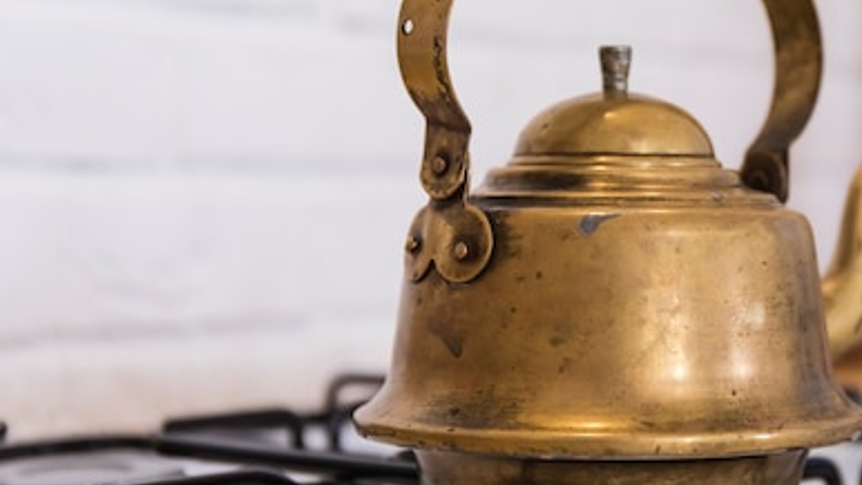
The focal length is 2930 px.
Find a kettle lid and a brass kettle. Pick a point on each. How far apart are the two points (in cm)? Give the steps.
Kettle lid: pixel (615, 121), depth ≈ 116.5 cm
Brass kettle: pixel (624, 249), depth ≈ 112.7 cm
Gap in the image plane ≈ 5.0 cm
Depth gap = 116.5 − 112.7 = 3.8 cm
Straight-line distance = √(gap in the image plane² + depth gap²) = √(5.0² + 3.8²) = 6.3 cm
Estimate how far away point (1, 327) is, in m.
1.524
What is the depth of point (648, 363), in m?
1.115
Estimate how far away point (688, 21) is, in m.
2.038
